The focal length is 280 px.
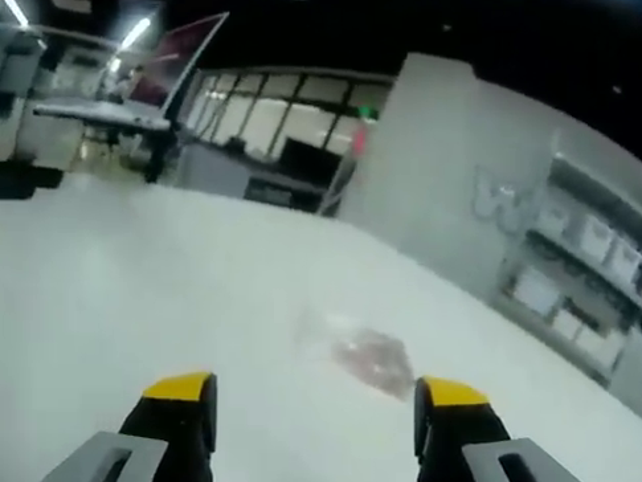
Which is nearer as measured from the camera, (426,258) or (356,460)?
(356,460)

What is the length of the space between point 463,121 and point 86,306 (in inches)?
109.37

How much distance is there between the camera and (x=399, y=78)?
2.598 meters

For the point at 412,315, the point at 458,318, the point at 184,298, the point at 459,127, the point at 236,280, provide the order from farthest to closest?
the point at 459,127 > the point at 458,318 > the point at 412,315 > the point at 236,280 > the point at 184,298

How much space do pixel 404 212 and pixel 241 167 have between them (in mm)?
1468

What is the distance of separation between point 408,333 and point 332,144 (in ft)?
11.476

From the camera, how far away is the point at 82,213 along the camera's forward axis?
0.271 meters

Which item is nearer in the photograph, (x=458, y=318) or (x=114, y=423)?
(x=114, y=423)

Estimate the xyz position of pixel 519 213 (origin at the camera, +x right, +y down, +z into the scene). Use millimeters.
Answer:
(1608, -231, 1853)

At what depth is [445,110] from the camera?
7.517ft

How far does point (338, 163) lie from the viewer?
2.996m

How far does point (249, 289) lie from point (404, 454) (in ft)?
0.770

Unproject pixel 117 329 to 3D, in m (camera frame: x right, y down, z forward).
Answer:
(-0.149, 0.064, 0.159)

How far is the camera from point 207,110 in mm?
4952

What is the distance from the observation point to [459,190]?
2.184 metres

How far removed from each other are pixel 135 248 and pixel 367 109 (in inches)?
140.94

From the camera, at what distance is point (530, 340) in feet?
2.166

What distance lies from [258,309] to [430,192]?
2367 mm

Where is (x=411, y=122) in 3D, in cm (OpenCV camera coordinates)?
(89.5, -116.8, 249.8)

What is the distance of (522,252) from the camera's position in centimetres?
181.9

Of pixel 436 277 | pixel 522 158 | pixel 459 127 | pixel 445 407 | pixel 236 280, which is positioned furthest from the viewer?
pixel 459 127

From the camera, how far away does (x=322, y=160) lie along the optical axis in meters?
3.115

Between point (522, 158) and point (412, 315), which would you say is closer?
point (412, 315)
